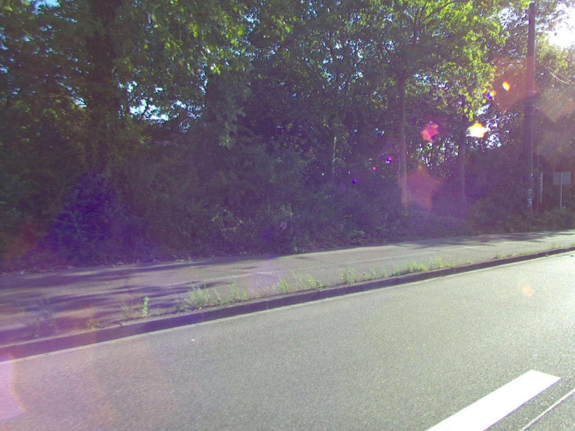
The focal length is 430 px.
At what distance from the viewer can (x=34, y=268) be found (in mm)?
7908

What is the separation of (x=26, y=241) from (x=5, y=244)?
83 centimetres

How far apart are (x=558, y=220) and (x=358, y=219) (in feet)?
49.4

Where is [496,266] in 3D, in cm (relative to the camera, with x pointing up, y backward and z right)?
(-115, -995, 493)

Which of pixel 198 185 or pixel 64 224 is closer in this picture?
pixel 64 224

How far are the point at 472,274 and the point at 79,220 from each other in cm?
809

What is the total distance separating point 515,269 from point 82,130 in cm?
1012

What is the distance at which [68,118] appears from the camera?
11135mm

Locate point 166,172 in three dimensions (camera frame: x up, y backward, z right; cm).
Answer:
(108, -1157, -317)

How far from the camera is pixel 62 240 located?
327 inches

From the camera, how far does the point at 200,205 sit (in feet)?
34.2

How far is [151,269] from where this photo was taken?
26.5ft

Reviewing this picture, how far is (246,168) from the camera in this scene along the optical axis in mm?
13638

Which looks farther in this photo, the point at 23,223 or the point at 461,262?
the point at 461,262

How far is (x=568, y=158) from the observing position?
1437 inches

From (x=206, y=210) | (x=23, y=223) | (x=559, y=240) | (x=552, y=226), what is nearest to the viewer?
(x=23, y=223)

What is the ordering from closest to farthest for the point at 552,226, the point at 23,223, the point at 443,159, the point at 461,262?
the point at 23,223
the point at 461,262
the point at 552,226
the point at 443,159

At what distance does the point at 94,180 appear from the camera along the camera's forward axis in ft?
29.9

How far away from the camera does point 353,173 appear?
24.3 meters

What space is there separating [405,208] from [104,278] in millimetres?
10523

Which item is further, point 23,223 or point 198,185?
point 198,185

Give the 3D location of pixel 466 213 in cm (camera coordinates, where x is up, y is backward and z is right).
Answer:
(8, -1845, 784)

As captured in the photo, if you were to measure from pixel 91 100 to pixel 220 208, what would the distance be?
3451 mm
